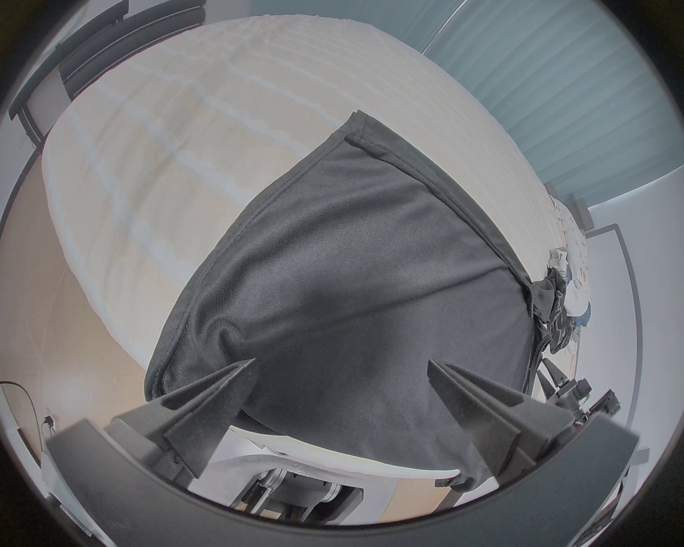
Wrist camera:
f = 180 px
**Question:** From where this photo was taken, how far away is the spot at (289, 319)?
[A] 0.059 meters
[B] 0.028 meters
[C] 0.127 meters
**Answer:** C

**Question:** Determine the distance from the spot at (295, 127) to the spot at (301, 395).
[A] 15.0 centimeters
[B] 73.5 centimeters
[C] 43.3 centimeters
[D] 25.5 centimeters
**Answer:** D

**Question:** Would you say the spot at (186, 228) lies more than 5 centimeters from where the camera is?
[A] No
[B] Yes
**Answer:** B

